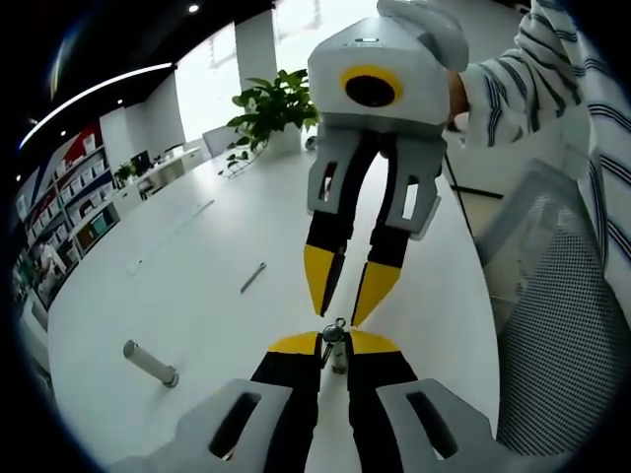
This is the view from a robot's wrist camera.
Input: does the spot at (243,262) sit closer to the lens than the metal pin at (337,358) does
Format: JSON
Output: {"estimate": false}
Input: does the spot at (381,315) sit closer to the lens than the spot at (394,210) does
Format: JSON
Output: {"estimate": false}
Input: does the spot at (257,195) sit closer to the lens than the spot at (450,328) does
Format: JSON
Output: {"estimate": false}
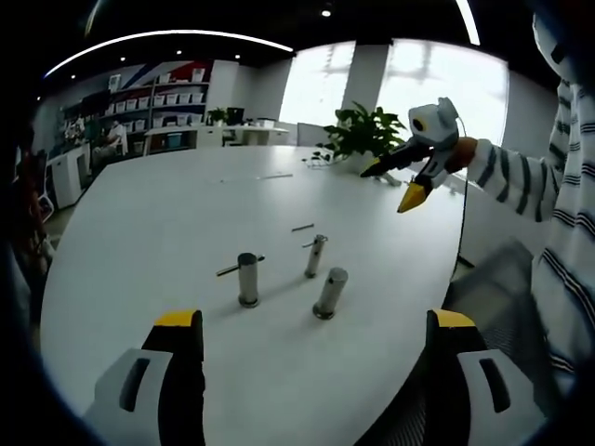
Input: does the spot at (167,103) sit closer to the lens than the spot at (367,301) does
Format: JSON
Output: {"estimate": false}
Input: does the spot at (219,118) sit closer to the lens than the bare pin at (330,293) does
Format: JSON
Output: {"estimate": false}
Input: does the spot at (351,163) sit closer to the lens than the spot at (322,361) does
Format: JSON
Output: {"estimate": false}
